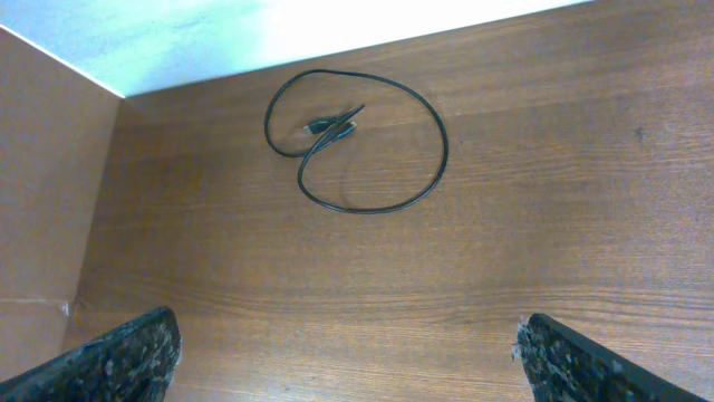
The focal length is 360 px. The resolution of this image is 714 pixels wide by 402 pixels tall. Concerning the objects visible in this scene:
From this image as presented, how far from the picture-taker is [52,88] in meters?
0.64

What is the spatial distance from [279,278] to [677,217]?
48.7 centimetres

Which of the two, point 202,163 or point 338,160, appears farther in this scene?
point 202,163

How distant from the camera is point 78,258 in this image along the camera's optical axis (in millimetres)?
650

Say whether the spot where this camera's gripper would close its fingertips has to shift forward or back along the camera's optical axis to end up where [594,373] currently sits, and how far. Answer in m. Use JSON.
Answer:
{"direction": "back", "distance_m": 0.024}

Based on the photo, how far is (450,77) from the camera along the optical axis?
0.52 meters

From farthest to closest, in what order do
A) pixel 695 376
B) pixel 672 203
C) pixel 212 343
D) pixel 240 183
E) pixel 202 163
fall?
pixel 202 163
pixel 240 183
pixel 212 343
pixel 672 203
pixel 695 376

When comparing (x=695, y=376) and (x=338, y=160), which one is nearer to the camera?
(x=695, y=376)

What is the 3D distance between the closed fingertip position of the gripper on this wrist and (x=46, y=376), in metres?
0.06

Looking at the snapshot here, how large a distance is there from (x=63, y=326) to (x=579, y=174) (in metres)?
0.83

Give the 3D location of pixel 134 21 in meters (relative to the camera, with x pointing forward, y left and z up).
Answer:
(0.557, 0.347, 0.279)

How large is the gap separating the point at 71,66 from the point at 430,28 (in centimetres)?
65.2

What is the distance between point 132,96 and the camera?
74.6cm

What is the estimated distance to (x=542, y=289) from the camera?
411 millimetres

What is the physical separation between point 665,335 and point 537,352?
0.40 metres

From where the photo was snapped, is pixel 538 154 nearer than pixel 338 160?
Yes

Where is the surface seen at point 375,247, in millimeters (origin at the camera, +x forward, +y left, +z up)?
(488, -23, -61)

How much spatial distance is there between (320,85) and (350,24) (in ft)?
0.34

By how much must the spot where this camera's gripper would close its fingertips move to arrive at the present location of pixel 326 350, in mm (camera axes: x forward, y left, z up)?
(375, 40, -159)

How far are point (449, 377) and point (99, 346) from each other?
420 mm

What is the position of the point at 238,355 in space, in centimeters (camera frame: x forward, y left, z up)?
(50.8, 16.9, -21.7)

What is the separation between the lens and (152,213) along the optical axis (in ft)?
2.09

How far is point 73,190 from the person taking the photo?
65.1 cm

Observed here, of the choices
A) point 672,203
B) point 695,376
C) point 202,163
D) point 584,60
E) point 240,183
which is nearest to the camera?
point 695,376

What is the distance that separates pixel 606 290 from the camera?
39.1cm

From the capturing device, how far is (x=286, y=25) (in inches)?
21.75

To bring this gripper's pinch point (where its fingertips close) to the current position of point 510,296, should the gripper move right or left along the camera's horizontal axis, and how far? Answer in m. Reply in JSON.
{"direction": "right", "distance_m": 0.178}
